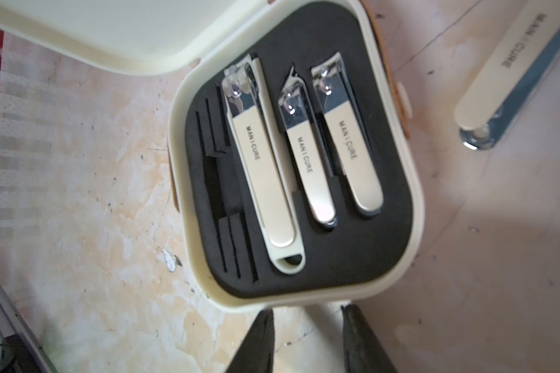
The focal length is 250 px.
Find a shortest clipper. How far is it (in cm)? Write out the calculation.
Pixel: (330, 79)
Endpoints: (324, 62), (371, 215)
Span in pixels = √((371 − 324)² + (215 − 62)²) = 160 px
True span ≈ 5.5 cm
Distance = focal length × true span ÷ span in pixels = 250 × 5.5 ÷ 160 = 8.6 cm
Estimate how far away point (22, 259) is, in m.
0.28
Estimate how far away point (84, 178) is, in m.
0.21
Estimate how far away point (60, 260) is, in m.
0.23
